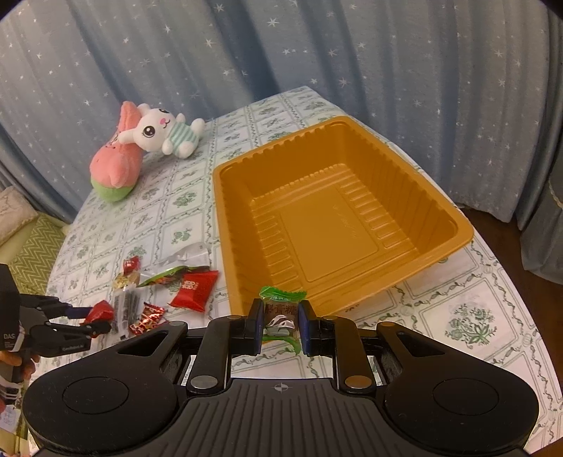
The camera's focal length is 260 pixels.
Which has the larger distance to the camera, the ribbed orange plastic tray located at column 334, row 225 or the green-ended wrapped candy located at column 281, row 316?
ribbed orange plastic tray

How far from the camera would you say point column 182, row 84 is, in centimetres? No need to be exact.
70

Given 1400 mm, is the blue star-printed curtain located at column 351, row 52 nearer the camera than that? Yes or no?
yes

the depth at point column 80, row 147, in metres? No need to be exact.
0.84

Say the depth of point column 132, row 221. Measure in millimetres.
483

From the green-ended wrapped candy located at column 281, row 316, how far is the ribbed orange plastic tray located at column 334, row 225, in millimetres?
206

